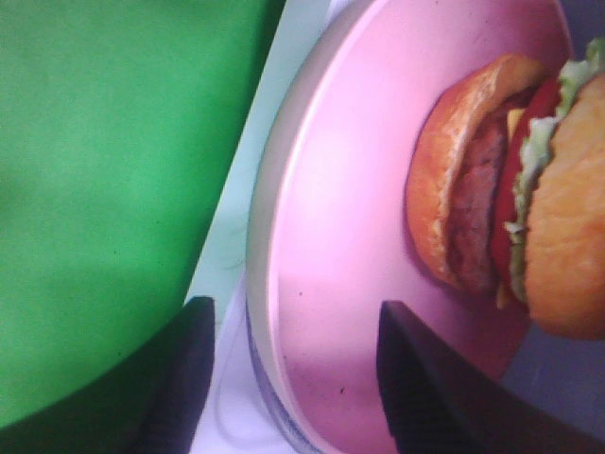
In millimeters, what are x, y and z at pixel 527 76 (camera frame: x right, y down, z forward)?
(104, -62, 222)

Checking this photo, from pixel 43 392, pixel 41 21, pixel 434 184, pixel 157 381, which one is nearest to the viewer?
pixel 157 381

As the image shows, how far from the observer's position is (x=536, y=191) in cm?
18.2

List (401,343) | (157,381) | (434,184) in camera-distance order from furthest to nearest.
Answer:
(434,184) > (401,343) > (157,381)

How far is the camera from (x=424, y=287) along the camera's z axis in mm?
246

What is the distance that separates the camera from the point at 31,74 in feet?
0.469

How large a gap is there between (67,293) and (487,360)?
21.6cm

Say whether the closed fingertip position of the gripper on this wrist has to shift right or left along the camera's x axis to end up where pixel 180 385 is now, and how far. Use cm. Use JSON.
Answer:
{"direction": "left", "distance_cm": 2.3}

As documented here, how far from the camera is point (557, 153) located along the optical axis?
0.589 feet

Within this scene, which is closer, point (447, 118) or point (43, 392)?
point (43, 392)

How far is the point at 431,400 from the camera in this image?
0.090m

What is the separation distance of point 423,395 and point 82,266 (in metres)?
0.126

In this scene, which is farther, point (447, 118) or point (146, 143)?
point (447, 118)

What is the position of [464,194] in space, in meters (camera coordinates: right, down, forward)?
(0.070, -0.007, 0.205)

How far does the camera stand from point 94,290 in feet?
0.566

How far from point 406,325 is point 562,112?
0.423ft

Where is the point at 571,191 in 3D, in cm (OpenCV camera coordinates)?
(9.7, -0.7, 17.3)

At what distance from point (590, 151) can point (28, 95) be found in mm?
189

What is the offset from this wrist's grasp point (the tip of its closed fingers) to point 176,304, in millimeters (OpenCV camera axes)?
(-53, 8, 77)

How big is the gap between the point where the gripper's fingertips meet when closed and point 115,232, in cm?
8.9

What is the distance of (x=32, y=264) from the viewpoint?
156 mm

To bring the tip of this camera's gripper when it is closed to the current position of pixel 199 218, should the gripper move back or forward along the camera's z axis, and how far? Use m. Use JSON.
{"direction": "forward", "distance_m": 0.075}

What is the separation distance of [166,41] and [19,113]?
0.054 metres

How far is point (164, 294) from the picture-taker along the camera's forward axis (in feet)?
0.631

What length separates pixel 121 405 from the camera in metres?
0.070

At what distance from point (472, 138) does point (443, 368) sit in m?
0.145

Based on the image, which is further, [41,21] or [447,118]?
[447,118]
